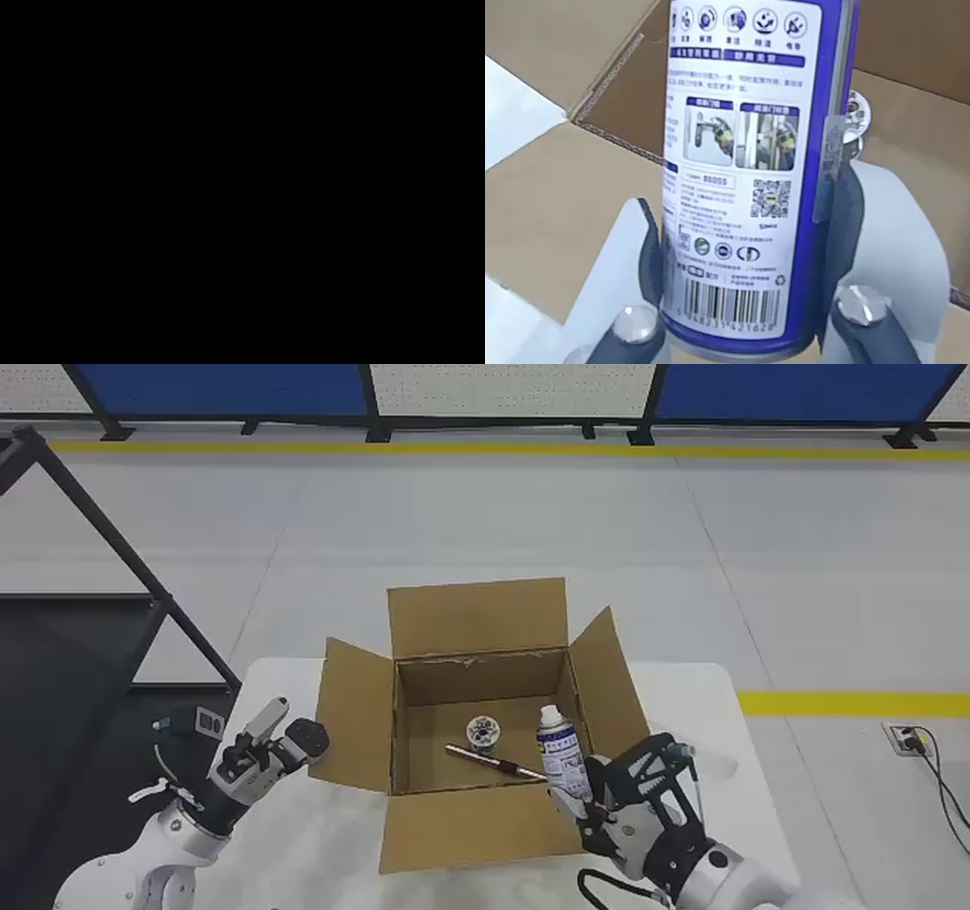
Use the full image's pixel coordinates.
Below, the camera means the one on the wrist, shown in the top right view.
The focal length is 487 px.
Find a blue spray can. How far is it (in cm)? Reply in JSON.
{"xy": [753, 123], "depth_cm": 9.6}
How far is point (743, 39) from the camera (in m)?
0.093
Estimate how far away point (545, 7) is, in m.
0.343
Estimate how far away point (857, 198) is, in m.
0.103
